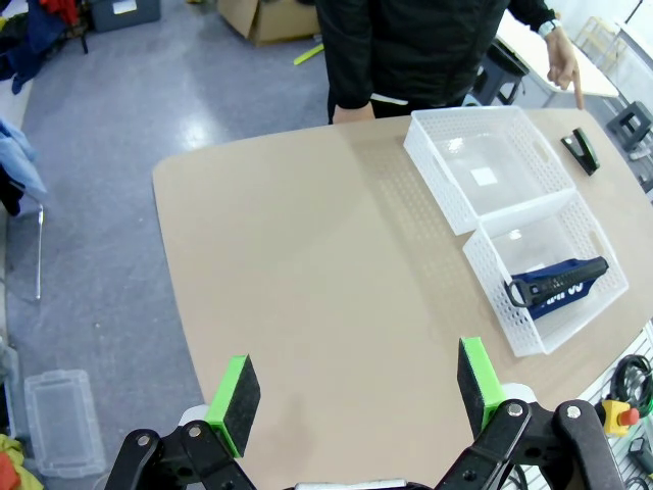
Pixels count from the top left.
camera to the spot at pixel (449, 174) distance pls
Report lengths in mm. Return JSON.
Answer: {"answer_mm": 530}
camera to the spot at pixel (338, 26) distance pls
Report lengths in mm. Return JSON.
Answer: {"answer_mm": 532}
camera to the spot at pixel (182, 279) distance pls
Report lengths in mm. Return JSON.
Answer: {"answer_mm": 456}
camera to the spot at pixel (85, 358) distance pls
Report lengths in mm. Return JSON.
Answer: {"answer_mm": 1138}
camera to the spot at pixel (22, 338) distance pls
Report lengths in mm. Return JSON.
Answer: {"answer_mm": 1098}
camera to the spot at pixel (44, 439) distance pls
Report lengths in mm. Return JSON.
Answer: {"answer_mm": 944}
